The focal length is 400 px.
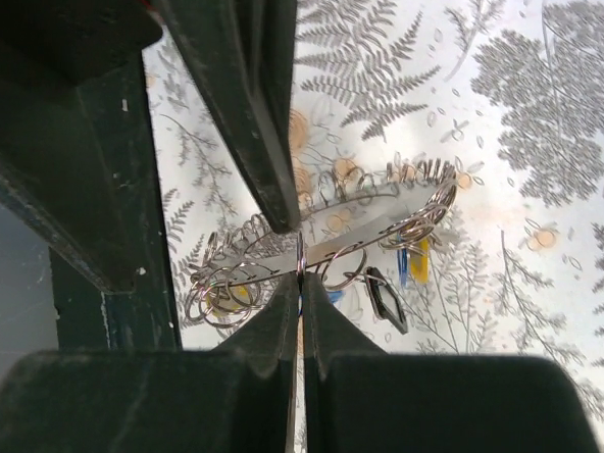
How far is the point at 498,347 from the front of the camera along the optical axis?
0.248 meters

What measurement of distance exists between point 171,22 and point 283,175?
0.135 ft

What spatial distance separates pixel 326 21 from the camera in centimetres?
30.4

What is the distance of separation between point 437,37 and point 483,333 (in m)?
0.203

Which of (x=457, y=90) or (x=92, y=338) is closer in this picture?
(x=457, y=90)

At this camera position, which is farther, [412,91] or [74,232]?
[412,91]

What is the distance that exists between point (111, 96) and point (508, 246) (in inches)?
13.76

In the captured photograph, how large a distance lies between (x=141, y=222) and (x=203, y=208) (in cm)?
6.2

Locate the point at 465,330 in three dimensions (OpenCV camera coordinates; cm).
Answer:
(10.5, 6.7, 25.5)

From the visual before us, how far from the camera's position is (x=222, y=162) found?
1.048ft

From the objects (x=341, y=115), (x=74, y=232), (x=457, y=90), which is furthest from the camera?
(x=341, y=115)

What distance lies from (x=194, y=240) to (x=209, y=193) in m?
0.039

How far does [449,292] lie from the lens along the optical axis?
10.25 inches

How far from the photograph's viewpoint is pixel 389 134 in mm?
282

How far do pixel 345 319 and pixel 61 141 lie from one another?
0.316ft

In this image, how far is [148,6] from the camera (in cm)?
12.3

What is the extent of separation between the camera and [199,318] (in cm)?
31.0

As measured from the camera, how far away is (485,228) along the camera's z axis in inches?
10.13

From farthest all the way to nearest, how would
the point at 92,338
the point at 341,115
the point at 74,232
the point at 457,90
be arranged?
the point at 92,338 > the point at 341,115 > the point at 457,90 > the point at 74,232

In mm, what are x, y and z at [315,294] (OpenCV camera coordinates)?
(4, 20, 117)

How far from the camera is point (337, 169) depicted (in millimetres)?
291

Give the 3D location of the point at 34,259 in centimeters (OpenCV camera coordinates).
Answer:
(-25.0, 3.1, 37.2)

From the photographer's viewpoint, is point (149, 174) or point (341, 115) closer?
point (341, 115)
